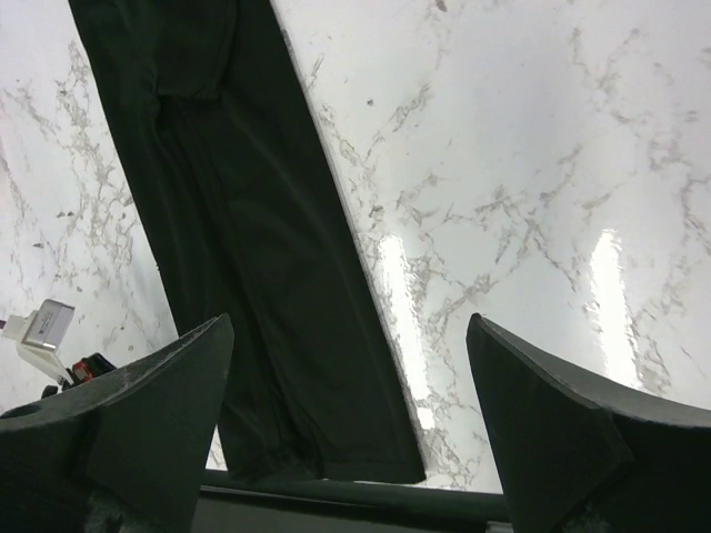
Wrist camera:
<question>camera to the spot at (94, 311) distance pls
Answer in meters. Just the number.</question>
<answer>0.512</answer>
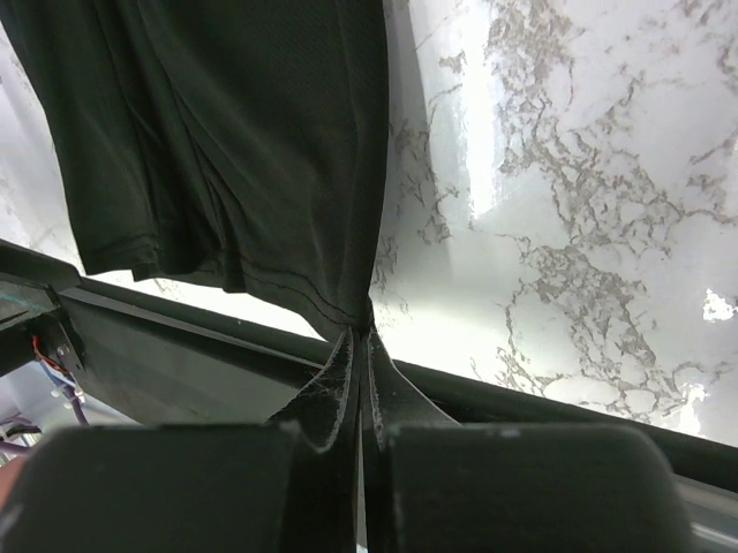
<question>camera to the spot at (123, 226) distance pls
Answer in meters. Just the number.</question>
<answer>0.251</answer>
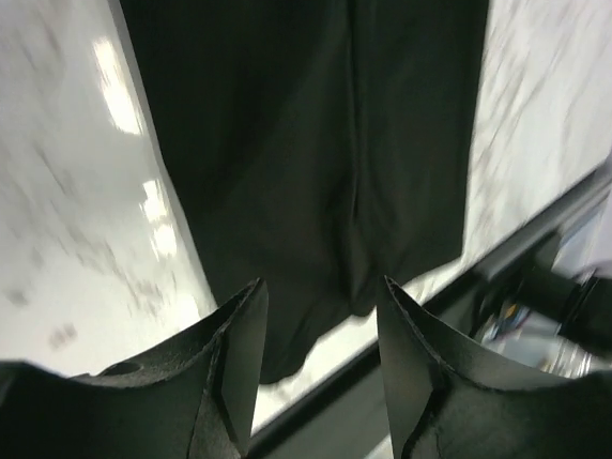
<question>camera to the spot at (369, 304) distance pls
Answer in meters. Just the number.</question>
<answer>0.299</answer>
